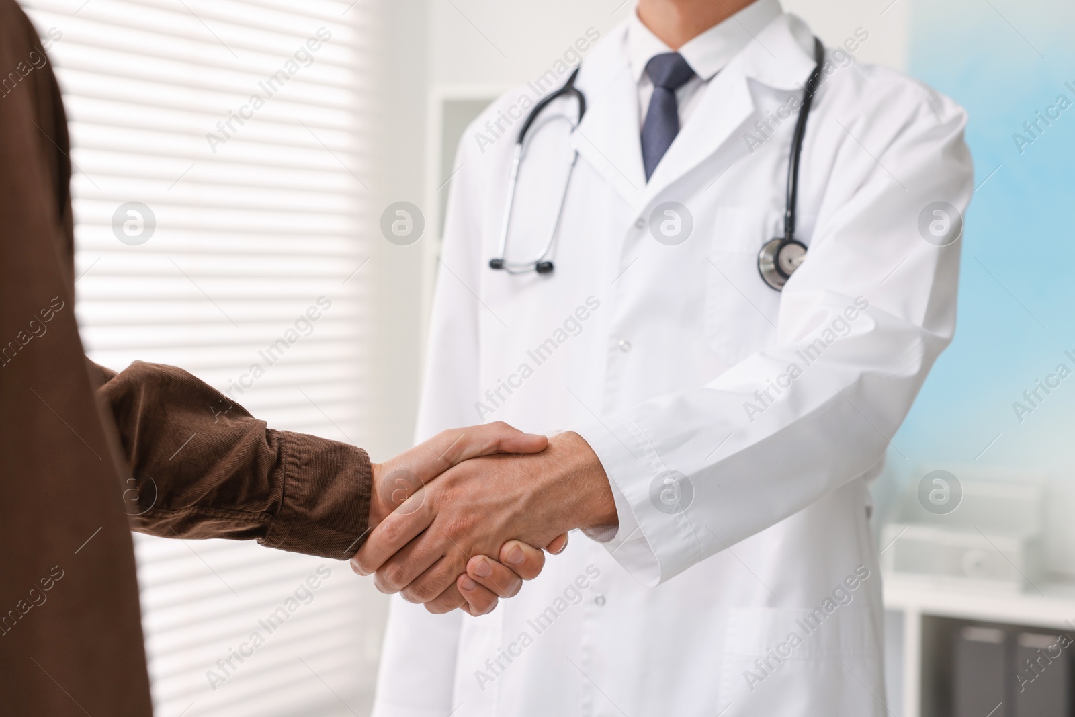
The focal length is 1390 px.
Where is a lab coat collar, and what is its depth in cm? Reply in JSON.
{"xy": [707, 119], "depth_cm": 128.8}
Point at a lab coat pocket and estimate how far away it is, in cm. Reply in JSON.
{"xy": [740, 284], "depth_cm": 123.3}
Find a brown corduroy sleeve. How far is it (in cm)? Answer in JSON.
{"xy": [230, 469], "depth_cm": 115.4}
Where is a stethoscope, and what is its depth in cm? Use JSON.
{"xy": [770, 254], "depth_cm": 122.3}
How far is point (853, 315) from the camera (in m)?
1.14
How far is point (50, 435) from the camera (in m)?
0.69
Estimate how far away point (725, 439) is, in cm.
110.5
